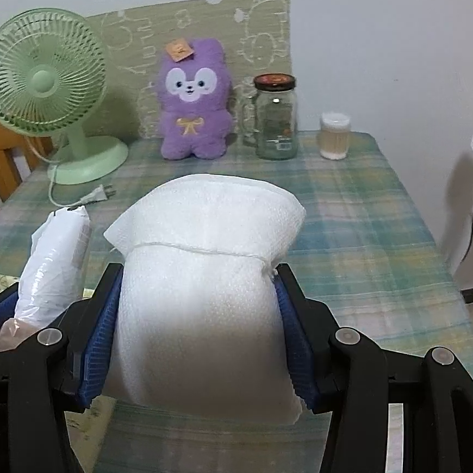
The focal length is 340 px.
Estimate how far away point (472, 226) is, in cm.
55.4
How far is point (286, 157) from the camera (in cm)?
58.0
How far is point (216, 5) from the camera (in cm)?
55.8
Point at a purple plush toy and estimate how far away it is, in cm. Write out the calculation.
Position in the image: (193, 87)
Edges: (159, 99), (227, 98)
Size in the image = √((227 − 159)² + (99 − 98)²) = 68 px
Physical size ≈ 12.4 cm
Depth = focal length × physical size ÷ size in the image = 340 × 12.4 ÷ 68 = 62.0 cm
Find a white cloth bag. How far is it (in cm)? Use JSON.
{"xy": [199, 344], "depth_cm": 8.8}
